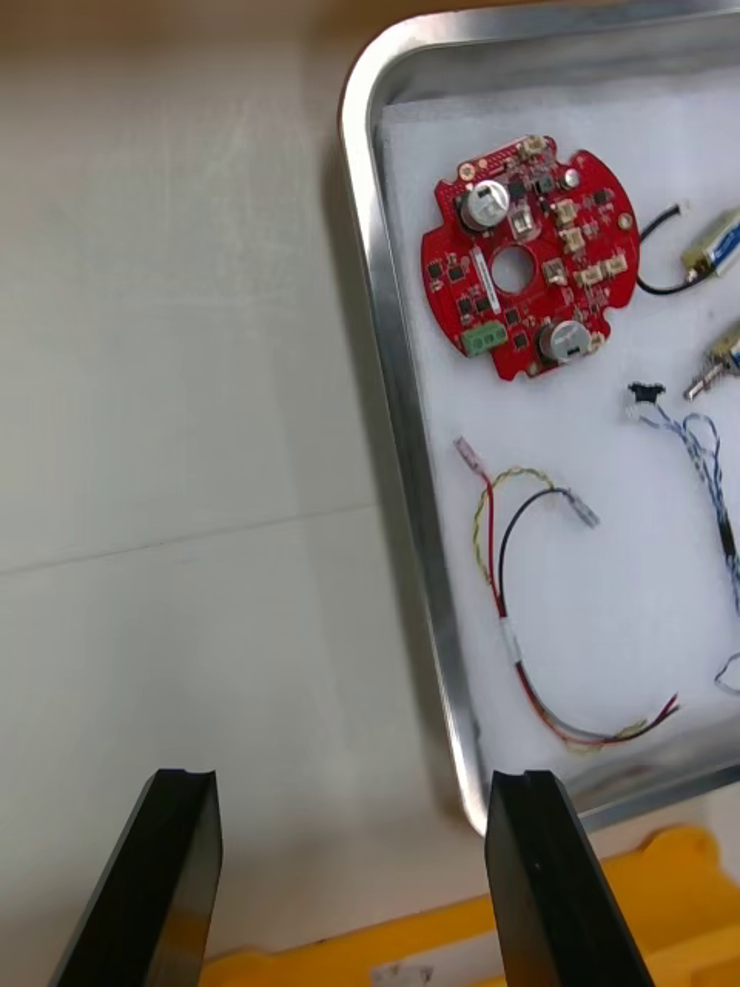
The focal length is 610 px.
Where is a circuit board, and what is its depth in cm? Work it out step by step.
Pixel: (581, 244)
Edges: (428, 298), (634, 214)
Apparent span = √((634 − 428)² + (298 − 214)²) = 222 px
Actual span ≈ 9.6 cm
Distance = focal length × actual span ÷ apparent span = 610 × 9.6 ÷ 222 = 26.4 cm
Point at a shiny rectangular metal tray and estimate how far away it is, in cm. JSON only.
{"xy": [469, 53], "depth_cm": 22.9}
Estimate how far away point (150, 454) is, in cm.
24.4
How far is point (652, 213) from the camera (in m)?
0.272
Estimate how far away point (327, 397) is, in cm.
25.7
